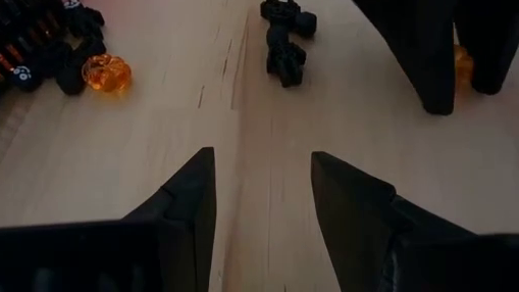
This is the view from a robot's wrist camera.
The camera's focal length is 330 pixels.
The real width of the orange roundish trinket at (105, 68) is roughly 2.4 cm.
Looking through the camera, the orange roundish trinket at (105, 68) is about 17.1 cm away.
